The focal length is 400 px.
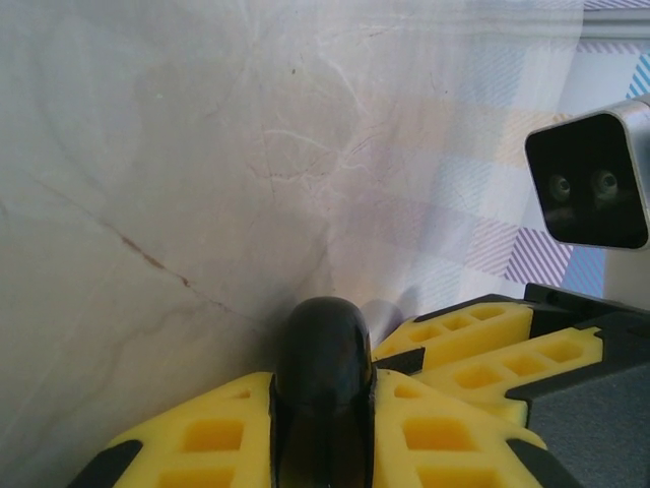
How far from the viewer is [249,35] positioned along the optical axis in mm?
69

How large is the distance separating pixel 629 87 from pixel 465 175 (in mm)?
510

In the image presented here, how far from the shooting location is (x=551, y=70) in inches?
15.68

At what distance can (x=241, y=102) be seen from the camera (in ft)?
0.24

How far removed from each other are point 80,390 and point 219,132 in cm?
4.7

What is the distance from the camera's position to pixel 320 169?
100mm

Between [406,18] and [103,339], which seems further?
[406,18]

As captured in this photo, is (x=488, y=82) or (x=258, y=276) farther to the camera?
(x=488, y=82)

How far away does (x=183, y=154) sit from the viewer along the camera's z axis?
0.213 ft

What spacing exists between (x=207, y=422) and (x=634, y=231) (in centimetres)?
13.0

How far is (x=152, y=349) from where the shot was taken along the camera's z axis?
0.07 meters

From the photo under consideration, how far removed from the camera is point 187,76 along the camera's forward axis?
6.1 cm

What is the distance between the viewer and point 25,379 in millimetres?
54

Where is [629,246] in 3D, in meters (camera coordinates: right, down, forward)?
(0.096, 0.000, 0.122)

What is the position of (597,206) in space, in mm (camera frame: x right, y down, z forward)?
(90, -12, 127)

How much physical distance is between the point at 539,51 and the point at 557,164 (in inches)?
9.03

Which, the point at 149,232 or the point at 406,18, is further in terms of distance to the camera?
the point at 406,18

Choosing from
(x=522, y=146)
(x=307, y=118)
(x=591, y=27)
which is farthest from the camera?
(x=591, y=27)

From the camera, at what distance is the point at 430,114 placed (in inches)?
5.97

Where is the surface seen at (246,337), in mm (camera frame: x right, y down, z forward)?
(-17, 21, 93)

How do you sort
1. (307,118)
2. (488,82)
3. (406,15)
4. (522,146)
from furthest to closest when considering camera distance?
1. (522,146)
2. (488,82)
3. (406,15)
4. (307,118)

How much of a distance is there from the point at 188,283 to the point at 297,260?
0.03 metres

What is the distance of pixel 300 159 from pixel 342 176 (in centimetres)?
2.1
